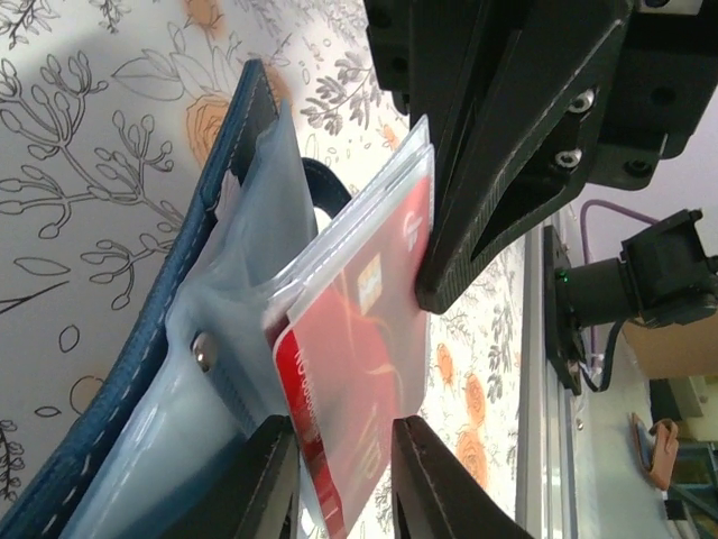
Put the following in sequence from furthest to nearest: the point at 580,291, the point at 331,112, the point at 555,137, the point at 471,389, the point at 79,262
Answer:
the point at 580,291, the point at 471,389, the point at 331,112, the point at 555,137, the point at 79,262

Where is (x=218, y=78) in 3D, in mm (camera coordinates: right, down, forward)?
(-51, -69, 172)

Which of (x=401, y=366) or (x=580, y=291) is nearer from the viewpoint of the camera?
(x=401, y=366)

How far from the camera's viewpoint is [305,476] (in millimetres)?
94

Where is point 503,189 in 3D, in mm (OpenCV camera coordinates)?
(35, -19, 118)

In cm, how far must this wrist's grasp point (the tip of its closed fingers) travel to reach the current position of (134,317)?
6.5

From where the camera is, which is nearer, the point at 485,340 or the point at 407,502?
the point at 407,502

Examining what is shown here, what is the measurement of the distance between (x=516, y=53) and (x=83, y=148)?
11.0 centimetres

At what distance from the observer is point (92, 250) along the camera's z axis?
0.117 metres

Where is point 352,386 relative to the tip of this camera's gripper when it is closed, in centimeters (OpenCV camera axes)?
(0.1, -1.0, 0.4)

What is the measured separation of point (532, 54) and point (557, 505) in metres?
0.340

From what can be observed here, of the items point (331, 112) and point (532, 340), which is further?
point (532, 340)

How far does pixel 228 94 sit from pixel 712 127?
0.722 meters

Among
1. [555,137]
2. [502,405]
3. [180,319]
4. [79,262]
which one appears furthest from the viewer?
[502,405]

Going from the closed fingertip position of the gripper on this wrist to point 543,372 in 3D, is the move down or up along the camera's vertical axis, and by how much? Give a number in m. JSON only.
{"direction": "down", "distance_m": 0.052}

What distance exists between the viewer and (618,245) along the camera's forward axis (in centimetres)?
80.9

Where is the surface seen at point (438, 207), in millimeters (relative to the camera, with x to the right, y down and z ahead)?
(19, -15, 117)

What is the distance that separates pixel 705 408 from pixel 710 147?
18.119 ft

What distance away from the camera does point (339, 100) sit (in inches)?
9.65

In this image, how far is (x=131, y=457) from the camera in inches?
2.52

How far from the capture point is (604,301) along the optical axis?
46.9 centimetres

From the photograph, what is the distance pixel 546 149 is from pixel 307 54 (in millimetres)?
137

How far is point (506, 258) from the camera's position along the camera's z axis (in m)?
0.420

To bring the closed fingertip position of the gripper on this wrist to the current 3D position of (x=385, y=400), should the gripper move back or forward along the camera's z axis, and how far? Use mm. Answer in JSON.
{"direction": "forward", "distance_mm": 23}

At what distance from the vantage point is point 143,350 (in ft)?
0.232

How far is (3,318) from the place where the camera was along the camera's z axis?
0.097 metres

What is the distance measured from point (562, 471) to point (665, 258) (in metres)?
0.205
